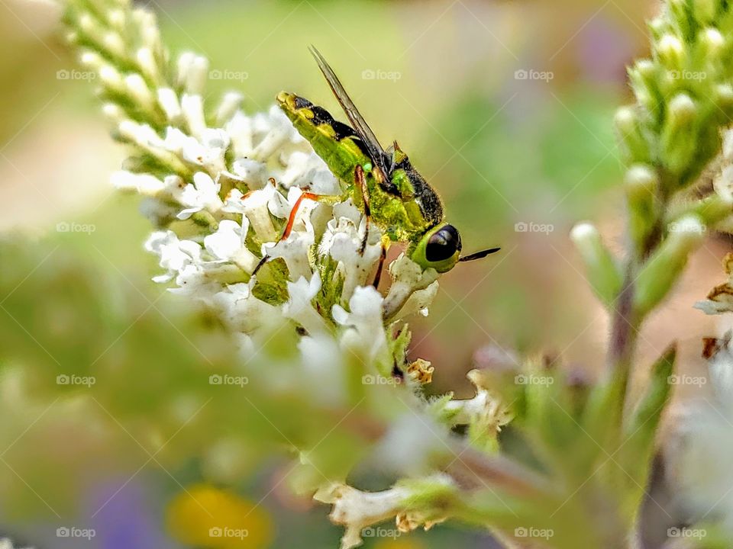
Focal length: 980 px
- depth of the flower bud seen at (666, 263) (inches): 1.6
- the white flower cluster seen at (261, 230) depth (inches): 1.7
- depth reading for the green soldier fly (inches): 2.0
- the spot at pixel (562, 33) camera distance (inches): 2.7
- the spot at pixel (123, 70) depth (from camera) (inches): 2.0
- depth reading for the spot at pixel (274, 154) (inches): 2.0
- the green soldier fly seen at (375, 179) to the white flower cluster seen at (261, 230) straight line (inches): 0.4
